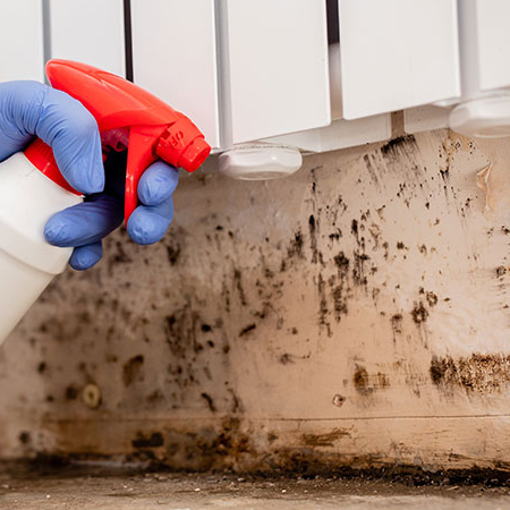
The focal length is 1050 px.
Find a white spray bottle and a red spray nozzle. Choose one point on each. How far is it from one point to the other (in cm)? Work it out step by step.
White spray bottle: pixel (15, 217), depth ≈ 58.3 cm
Red spray nozzle: pixel (126, 115), depth ≈ 58.7 cm
Gap in the image plane ≈ 8.4 cm
Depth gap = 58.7 − 58.3 = 0.4 cm
Total distance = √(gap in the image plane² + depth gap²) = √(8.4² + 0.4²) = 8.4 cm
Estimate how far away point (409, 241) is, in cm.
62.8
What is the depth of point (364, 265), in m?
0.645
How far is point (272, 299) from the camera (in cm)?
68.7
